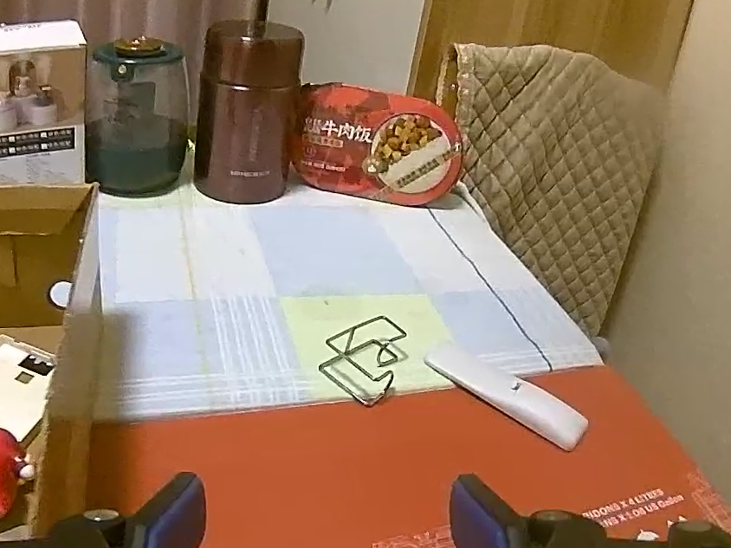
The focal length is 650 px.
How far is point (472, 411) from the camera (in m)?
0.50
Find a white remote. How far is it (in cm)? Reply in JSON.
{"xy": [508, 395], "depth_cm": 50.1}
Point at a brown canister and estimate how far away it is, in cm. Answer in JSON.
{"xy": [249, 113], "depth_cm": 66.4}
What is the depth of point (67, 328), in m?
0.31
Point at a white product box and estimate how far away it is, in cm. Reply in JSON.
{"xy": [23, 105], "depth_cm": 57.2}
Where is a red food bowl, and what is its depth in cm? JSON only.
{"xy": [383, 144], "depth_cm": 74.2}
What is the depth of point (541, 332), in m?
0.60
